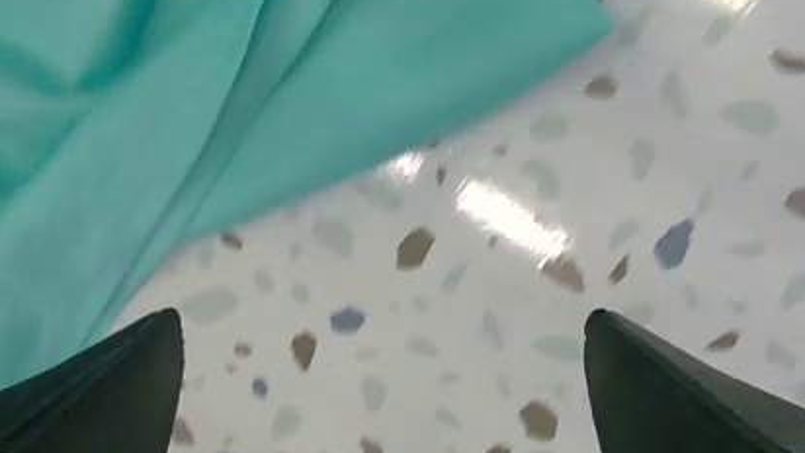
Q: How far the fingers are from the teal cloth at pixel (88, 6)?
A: 0.212 m.
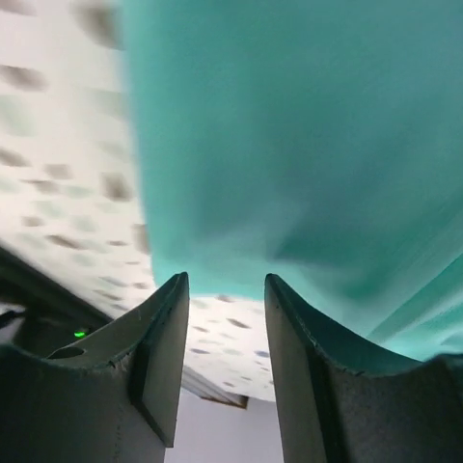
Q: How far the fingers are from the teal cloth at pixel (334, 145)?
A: 0.069 m.
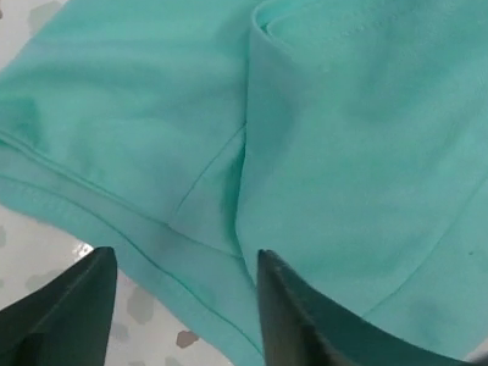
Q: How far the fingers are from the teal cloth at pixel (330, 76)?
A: 0.101 m.
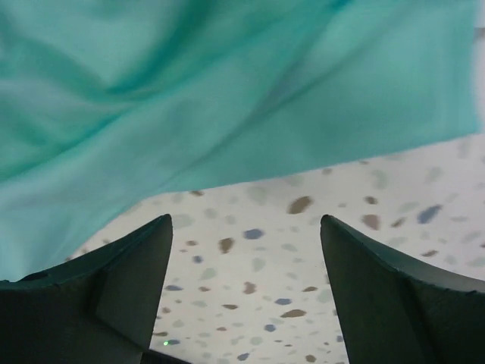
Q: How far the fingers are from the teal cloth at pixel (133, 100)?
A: 0.097 m.
